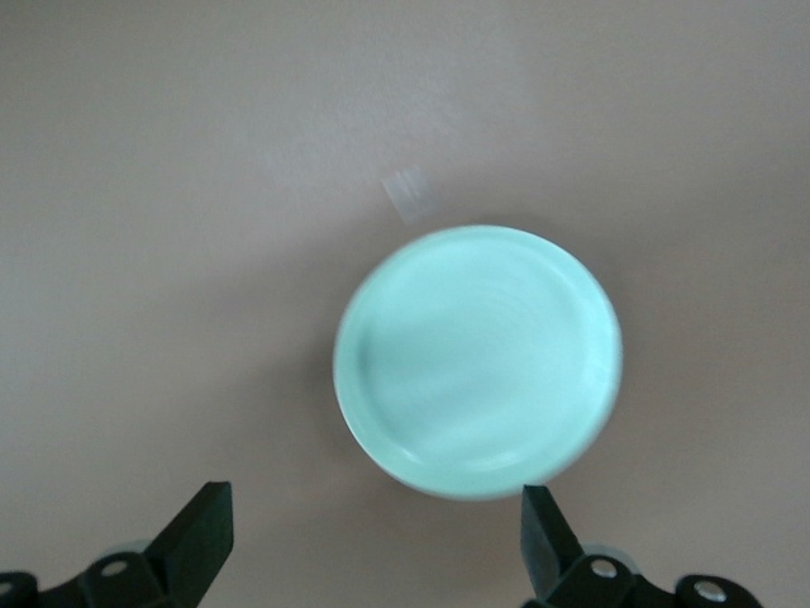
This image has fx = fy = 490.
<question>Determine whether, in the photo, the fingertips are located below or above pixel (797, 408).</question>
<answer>Below</answer>
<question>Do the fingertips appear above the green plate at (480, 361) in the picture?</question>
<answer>No</answer>
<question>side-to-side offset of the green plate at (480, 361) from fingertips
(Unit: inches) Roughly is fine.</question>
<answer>2 in to the right</answer>
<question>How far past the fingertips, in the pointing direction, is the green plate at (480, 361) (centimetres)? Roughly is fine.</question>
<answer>Around 15 cm</answer>
